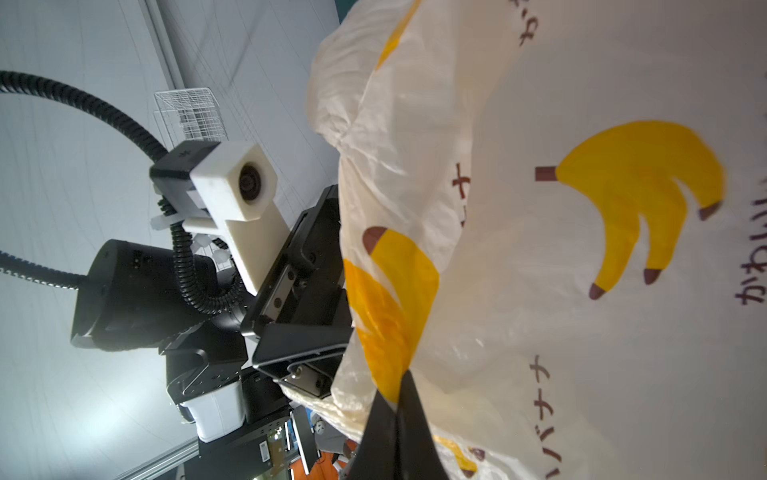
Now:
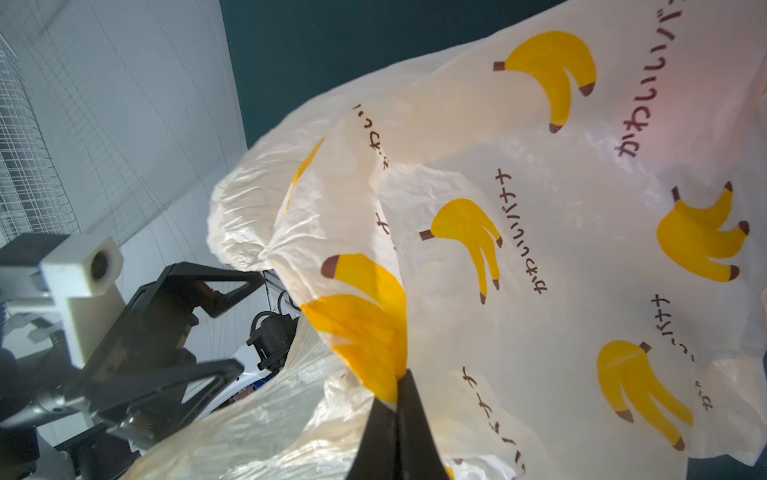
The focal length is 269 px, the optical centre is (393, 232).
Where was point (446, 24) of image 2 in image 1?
out of view
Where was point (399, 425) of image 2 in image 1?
on the gripper
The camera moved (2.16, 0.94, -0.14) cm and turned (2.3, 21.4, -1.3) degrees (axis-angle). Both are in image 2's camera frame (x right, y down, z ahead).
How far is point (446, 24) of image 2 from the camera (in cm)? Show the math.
In image 1: out of view, so can't triangulate
Depth: about 29.0 cm
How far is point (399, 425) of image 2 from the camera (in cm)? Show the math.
In image 1: it moves with the camera, so can't triangulate
Depth: about 7.0 cm
